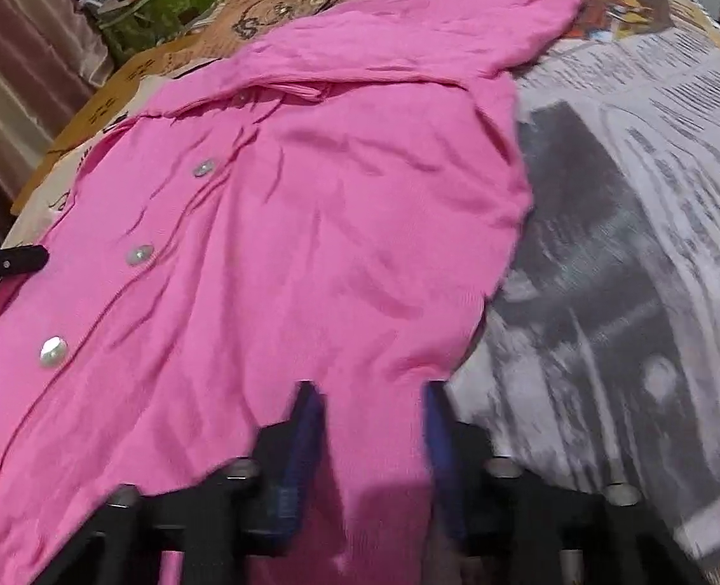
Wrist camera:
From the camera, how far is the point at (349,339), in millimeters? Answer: 127 millimeters.
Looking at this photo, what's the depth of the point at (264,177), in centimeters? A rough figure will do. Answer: 17 centimeters.
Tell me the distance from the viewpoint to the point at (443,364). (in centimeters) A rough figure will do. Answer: 12 centimeters.
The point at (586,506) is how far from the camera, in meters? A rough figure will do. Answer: 0.06 meters.
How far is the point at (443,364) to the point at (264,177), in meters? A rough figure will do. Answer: 0.12 meters.
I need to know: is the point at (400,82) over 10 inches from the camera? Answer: No.
